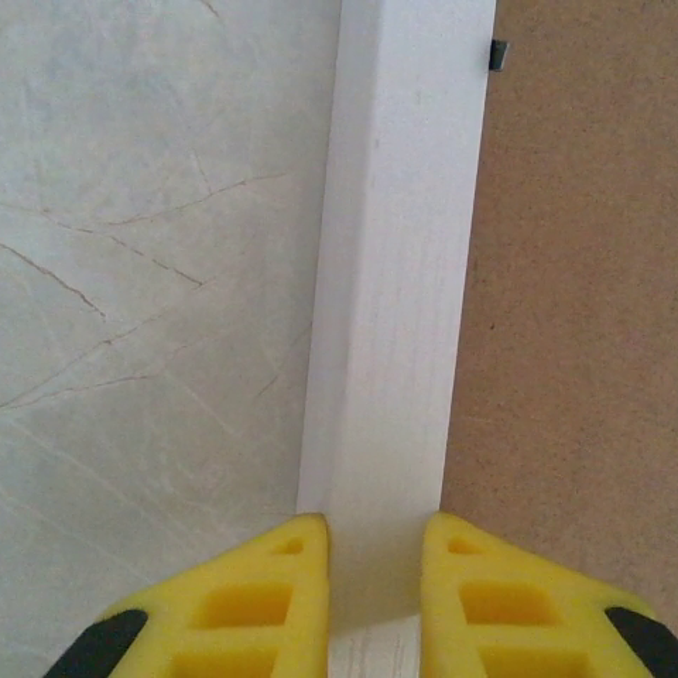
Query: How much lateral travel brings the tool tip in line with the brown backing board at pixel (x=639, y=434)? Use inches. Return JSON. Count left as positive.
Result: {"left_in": -2.4}
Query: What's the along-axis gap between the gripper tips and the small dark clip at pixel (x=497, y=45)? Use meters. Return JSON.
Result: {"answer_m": 0.027}
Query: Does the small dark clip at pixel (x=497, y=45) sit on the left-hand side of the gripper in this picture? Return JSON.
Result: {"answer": false}
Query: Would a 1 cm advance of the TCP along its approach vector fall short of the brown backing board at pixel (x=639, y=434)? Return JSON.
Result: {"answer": true}
